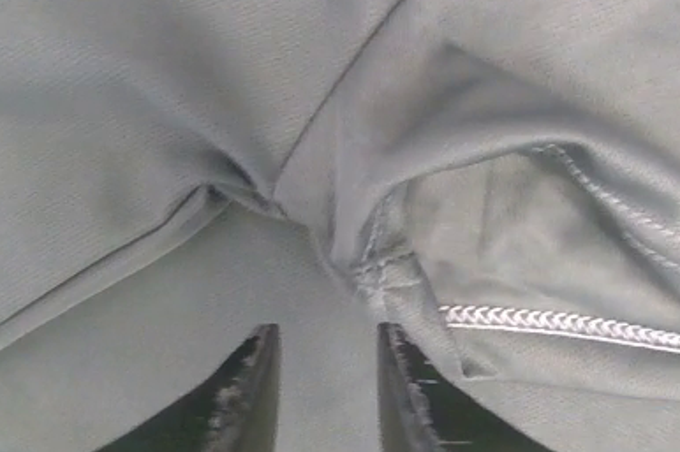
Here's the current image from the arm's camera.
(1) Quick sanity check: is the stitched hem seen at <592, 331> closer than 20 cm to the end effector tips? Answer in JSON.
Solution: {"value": true}
